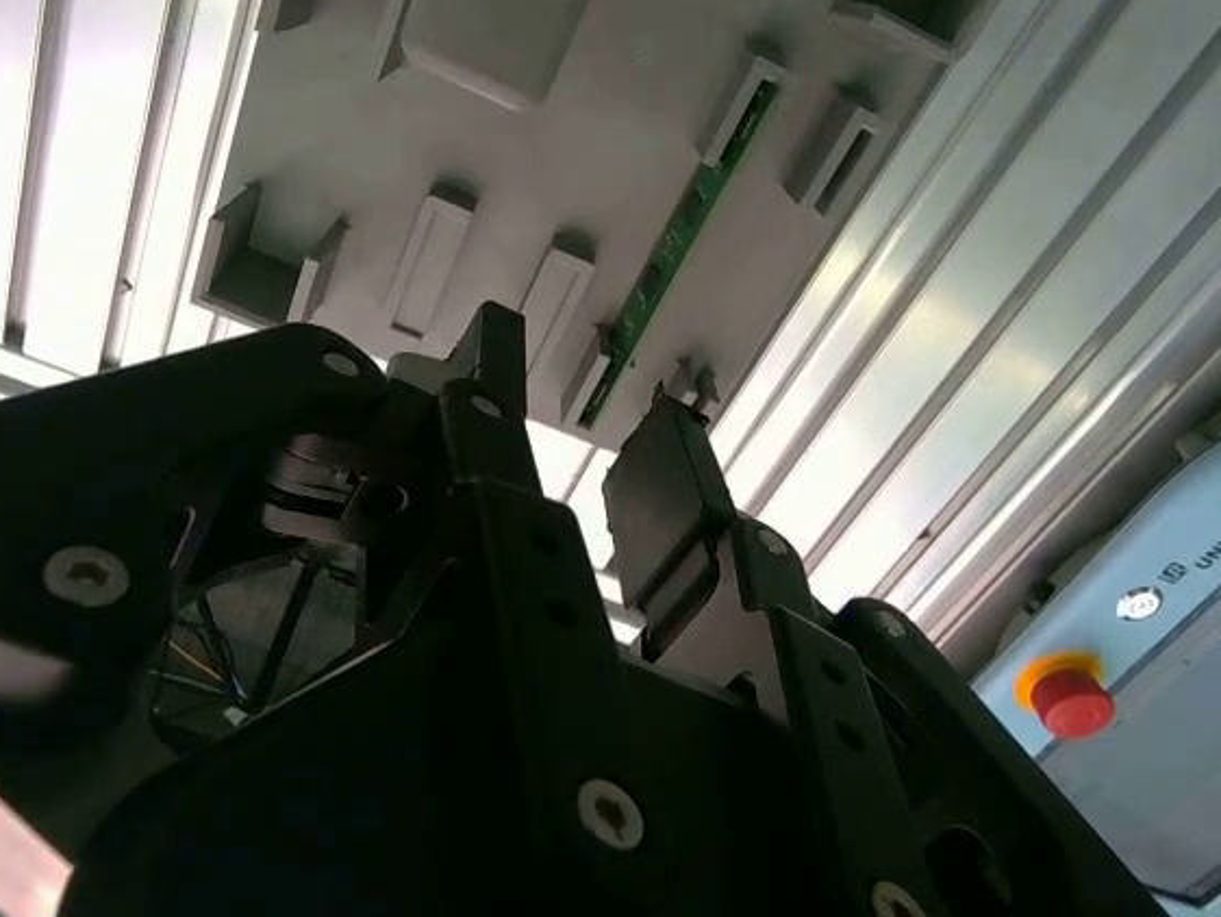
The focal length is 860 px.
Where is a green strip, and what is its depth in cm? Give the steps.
Pixel: (711, 177)
Edge pixels: (583, 410), (764, 81)
Size in the image = √((764 − 583)² + (410 − 81)²) = 376 px
True size ≈ 12.9 cm
Depth = focal length × true size ÷ size in the image = 860 × 12.9 ÷ 376 = 29.5 cm
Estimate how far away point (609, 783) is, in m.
0.068
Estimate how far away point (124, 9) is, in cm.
28.8
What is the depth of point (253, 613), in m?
1.519
